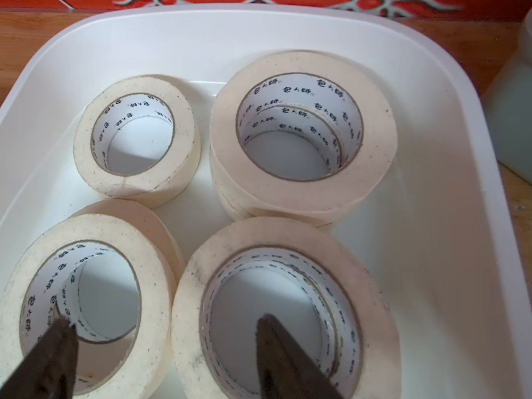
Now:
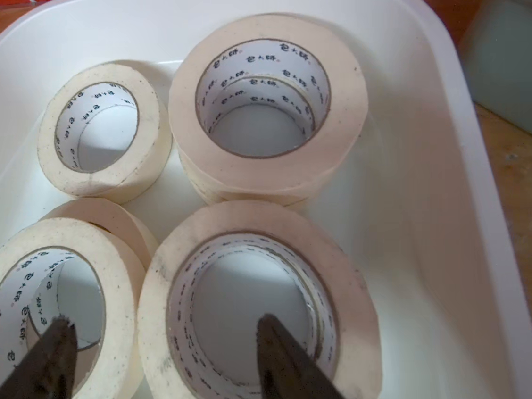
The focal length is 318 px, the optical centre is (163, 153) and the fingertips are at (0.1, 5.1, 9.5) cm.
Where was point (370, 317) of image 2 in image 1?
[392, 336]
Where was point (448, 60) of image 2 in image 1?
[474, 113]
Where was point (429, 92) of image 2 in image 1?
[455, 139]
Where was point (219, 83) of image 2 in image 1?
[254, 108]
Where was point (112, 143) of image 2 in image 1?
[144, 151]
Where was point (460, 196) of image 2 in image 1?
[481, 236]
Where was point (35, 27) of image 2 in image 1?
[84, 34]
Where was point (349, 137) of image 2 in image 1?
[378, 171]
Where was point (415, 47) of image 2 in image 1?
[443, 98]
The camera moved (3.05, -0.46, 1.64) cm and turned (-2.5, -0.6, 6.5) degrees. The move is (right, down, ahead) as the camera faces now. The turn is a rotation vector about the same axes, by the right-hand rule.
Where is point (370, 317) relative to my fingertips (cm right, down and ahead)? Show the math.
In image 1: (392, 336)
Lens distortion: small
Without the rotation = (392, 336) rotated by (2.5, 0.6, -6.5) degrees = (410, 293)
Shift in x = 410 - 370 = 40 px
Pixels from centre = 410 - 163 = 247 px
Depth = (focal length · move right - pixels from centre · move ahead) / shift = (318 · 3.05 - 247 · 1.64) / 40 = (969.9 - 405.08) / 40 = 564.82 / 40 = 14.1 cm
Right of the camera ≈ 9.2 cm
Down from the camera ≈ 6.8 cm
From the fingertips = (right, down, depth) - fingertips = (9.2, 6.8, 14.1) - (0.1, 5.1, 9.5) = (9.1, 1.7, 4.6) cm
Between the fingers? no
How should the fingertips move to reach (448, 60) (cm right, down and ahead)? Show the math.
In image 1: (474, 113)
Lens distortion: small
Without the rotation = (474, 113) rotated by (2.5, 0.6, -6.5) degrees = (476, 62)
Shift in x = 476 - 448 = 28 px
Pixels from centre = 476 - 163 = 313 px
Depth = (focal length · move right - pixels from centre · move ahead) / shift = (318 · 3.05 - 313 · 1.64) / 28 = (969.9 - 513.32) / 28 = 456.58 / 28 = 16.3 cm
Right of the camera ≈ 14.7 cm
Down from the camera ≈ -4.5 cm
From the fingertips = (right, down, depth) - fingertips = (14.7, -4.5, 16.3) - (0.1, 5.1, 9.5) = (14.6, -9.6, 6.8) cm
Between the fingers? no
